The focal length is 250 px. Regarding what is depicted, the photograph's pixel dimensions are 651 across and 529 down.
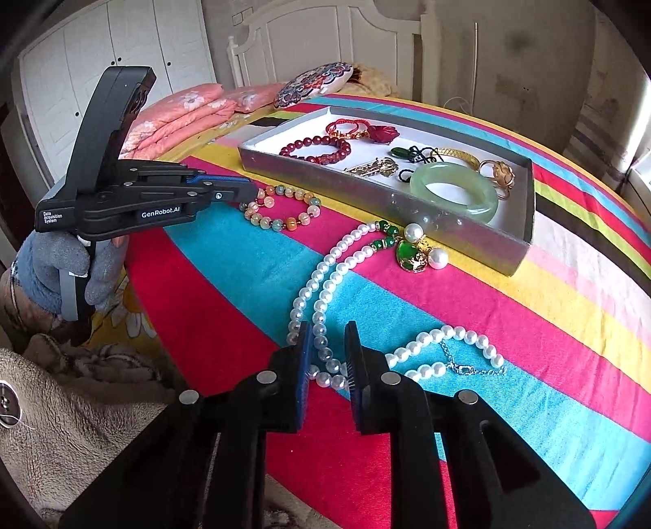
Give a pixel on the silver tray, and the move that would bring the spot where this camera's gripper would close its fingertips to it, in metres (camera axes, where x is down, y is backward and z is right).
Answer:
[366,185], offset (-0.097, -0.044, 0.027)

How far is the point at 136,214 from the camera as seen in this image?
10.8 centimetres

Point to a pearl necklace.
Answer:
[328, 284]

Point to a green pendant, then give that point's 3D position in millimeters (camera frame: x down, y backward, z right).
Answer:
(409, 254), at (-9, -156, 53)

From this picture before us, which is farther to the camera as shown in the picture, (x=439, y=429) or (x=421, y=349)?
(x=421, y=349)

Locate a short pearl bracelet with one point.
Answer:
(448, 340)

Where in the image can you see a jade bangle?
(454, 191)

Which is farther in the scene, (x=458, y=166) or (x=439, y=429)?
(x=458, y=166)

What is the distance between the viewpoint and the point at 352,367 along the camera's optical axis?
0.083 m

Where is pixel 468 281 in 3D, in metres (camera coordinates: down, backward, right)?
(0.008, -0.144, 0.091)

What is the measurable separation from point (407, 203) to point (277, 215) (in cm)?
10.6

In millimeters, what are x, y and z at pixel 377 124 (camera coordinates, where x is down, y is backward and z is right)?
(-195, -294, 67)

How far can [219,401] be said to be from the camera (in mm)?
69

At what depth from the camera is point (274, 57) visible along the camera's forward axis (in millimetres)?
1160

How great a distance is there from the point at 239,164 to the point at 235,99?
1.271 meters

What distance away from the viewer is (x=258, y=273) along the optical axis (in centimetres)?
16.6

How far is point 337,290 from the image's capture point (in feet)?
0.497

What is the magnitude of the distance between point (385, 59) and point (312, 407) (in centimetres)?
130.2

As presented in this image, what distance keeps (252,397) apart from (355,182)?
15.8 cm

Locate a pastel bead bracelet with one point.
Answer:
(285, 222)

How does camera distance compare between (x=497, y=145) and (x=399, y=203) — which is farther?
(x=497, y=145)

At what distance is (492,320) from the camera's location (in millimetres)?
124

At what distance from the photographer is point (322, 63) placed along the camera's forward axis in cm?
103.4
